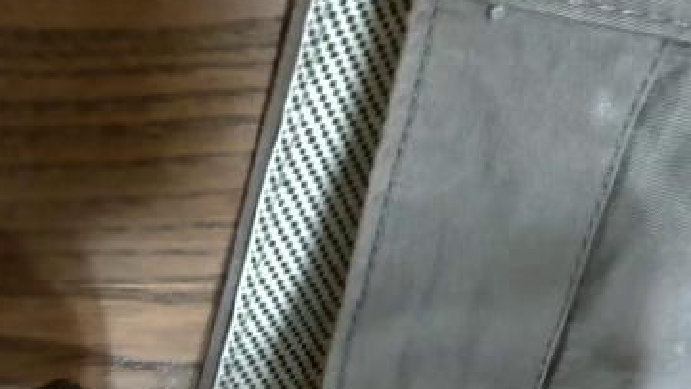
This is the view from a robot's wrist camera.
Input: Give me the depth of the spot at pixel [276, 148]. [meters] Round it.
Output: I'd estimate 0.10m.
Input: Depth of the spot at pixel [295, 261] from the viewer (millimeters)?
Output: 104mm from the camera.
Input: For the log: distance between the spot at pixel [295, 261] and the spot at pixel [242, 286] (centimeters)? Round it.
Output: The distance is about 1cm.
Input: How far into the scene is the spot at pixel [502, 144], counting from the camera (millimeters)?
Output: I'd estimate 92mm.
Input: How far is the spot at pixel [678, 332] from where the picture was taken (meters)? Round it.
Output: 0.10m, roughly.
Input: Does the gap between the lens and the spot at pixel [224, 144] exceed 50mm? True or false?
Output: True
